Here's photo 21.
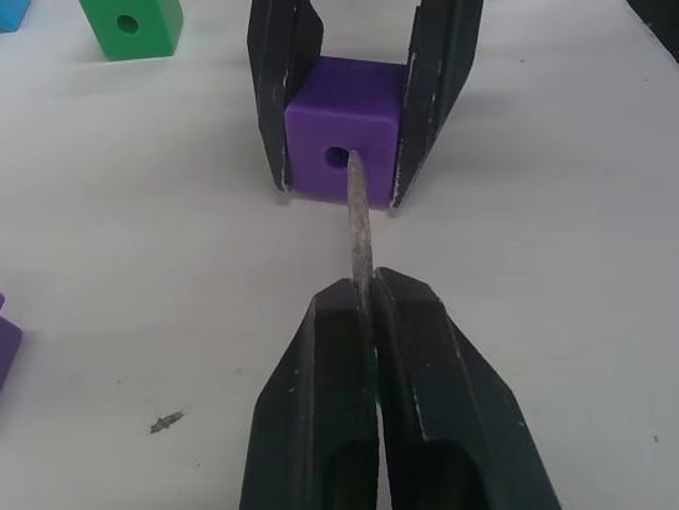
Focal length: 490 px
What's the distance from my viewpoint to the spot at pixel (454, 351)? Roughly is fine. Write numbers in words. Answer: seven centimetres
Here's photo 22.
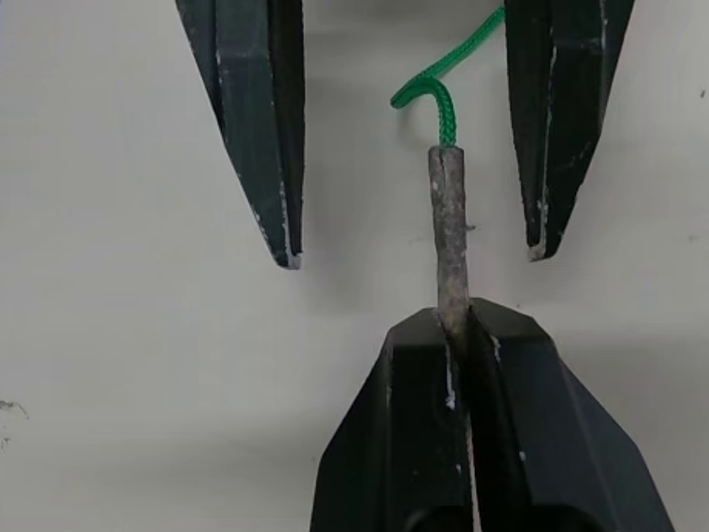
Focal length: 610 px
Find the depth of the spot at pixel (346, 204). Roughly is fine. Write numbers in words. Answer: thirteen centimetres
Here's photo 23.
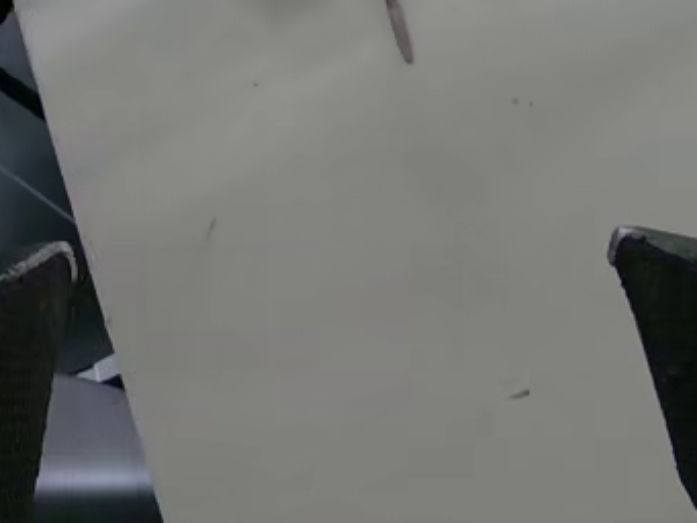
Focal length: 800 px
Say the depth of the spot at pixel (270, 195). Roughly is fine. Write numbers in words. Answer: twenty-nine centimetres
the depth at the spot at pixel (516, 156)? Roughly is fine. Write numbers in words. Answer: twenty-seven centimetres
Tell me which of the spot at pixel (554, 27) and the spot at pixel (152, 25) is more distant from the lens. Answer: the spot at pixel (152, 25)
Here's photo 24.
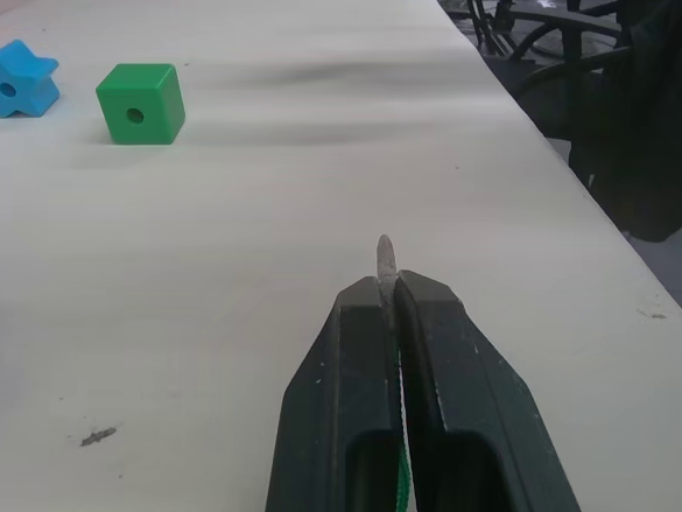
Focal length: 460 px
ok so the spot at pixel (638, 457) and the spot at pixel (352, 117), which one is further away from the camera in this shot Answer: the spot at pixel (352, 117)
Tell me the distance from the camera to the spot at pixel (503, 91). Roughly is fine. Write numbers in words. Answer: twenty-eight centimetres
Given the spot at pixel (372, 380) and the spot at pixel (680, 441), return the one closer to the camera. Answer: the spot at pixel (372, 380)
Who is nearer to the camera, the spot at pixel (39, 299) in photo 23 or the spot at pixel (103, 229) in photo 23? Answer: the spot at pixel (39, 299) in photo 23
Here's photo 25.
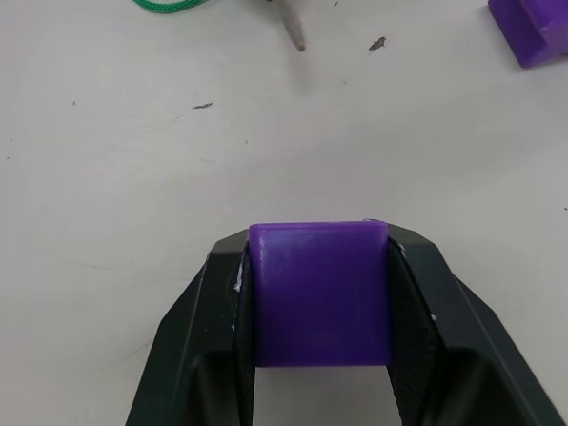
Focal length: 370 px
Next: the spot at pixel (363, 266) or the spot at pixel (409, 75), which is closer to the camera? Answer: the spot at pixel (363, 266)
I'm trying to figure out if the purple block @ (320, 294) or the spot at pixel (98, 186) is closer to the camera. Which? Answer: the purple block @ (320, 294)
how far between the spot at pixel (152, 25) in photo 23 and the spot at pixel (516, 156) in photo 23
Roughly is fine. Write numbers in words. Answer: nineteen centimetres
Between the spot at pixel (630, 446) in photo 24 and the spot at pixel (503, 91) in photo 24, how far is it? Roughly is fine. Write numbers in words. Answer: twenty-three centimetres
